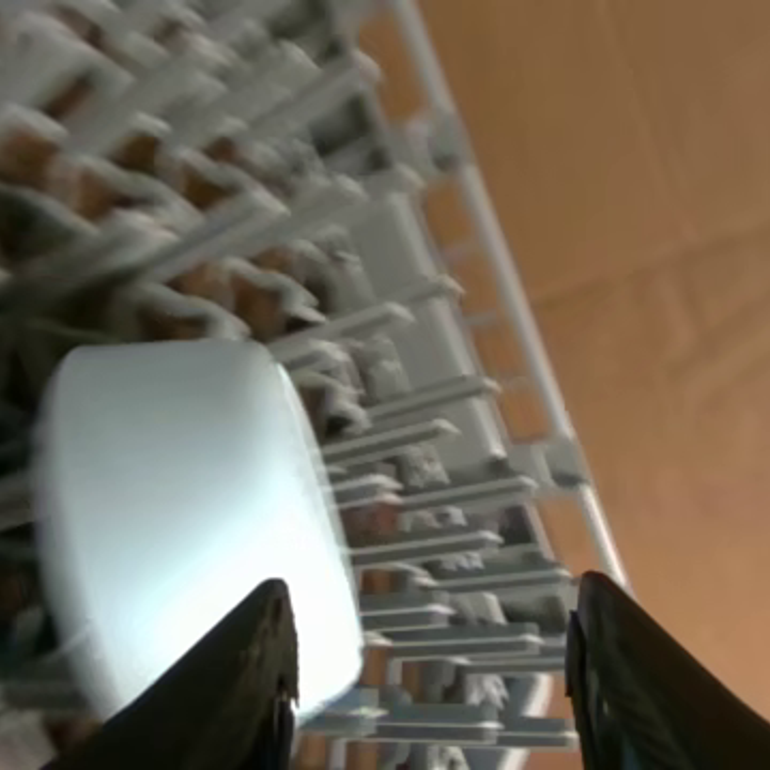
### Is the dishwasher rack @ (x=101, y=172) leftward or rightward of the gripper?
left

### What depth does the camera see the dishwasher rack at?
26.1 cm

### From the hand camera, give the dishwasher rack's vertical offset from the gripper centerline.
3.5 cm up

